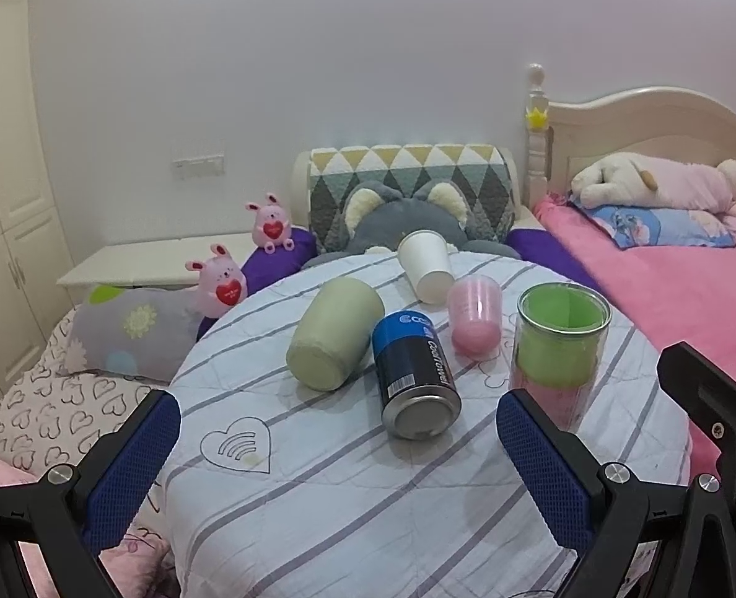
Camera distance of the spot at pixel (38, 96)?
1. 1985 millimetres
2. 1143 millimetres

2

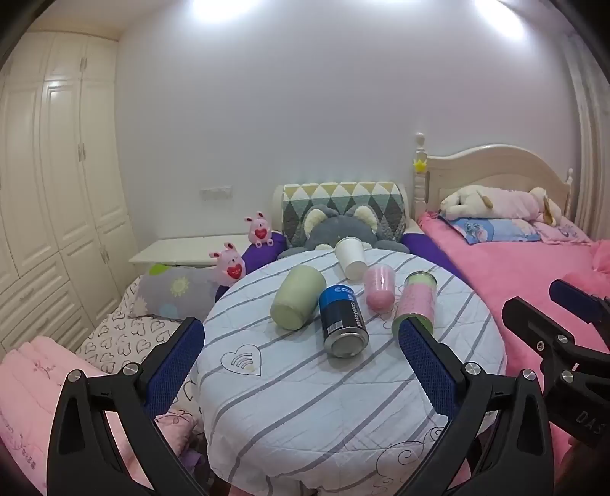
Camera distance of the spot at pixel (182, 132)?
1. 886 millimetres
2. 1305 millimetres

2

